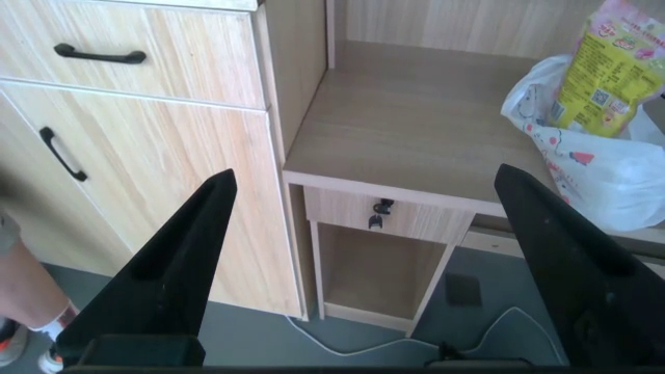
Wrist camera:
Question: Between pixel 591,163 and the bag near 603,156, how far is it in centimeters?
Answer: 1.5 cm.

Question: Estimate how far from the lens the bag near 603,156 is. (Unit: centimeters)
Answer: 43.1 cm.

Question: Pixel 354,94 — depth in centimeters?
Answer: 65.9 cm.

